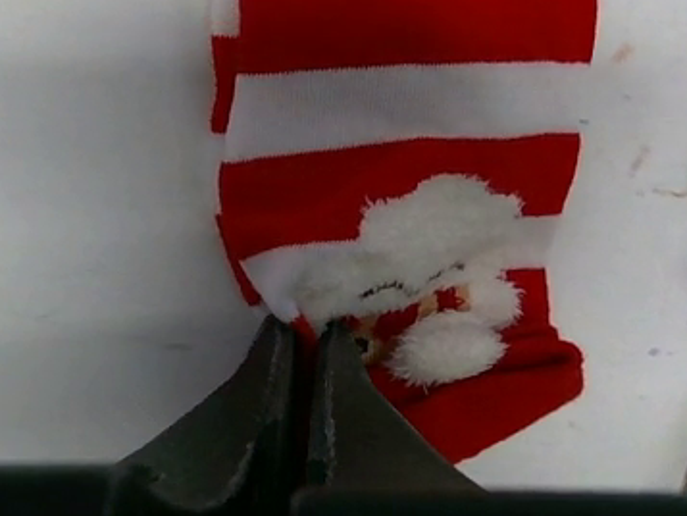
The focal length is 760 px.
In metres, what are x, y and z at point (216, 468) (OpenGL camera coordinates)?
(-0.013, -0.022, -0.077)

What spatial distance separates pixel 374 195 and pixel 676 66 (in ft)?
0.305

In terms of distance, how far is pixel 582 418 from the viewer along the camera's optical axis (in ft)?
0.657

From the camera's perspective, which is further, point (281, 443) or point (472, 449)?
point (472, 449)

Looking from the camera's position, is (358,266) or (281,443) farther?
(358,266)

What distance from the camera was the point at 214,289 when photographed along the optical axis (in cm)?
14.6

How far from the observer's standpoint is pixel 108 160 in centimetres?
13.1

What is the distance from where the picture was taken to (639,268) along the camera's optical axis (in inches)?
7.67

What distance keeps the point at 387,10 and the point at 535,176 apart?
47 mm

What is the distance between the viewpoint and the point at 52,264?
13.2cm

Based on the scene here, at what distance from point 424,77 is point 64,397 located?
89mm

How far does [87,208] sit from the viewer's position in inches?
5.18

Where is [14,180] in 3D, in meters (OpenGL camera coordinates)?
(-0.055, 0.013, -0.125)

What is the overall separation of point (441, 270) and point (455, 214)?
0.011m

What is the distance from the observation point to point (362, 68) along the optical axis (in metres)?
0.136

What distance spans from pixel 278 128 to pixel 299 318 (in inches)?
1.38

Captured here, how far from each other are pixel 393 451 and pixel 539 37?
9.5 centimetres

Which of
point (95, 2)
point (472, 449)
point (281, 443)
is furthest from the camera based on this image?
point (472, 449)

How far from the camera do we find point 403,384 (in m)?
0.149

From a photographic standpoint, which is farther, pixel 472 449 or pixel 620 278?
pixel 620 278

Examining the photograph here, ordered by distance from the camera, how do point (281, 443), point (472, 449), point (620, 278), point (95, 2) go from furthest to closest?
point (620, 278) > point (472, 449) > point (95, 2) > point (281, 443)

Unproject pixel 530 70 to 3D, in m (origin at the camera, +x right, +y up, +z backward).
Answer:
(0.037, 0.037, -0.147)

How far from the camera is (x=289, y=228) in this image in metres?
0.137
